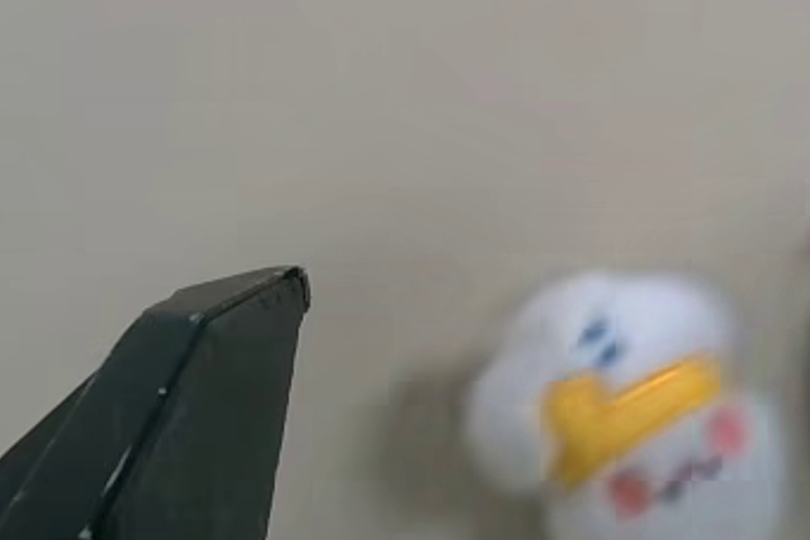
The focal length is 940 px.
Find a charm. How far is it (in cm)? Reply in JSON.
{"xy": [633, 444], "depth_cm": 18.6}
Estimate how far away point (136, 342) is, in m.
0.075
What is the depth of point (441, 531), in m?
0.199
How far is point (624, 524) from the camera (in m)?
0.184
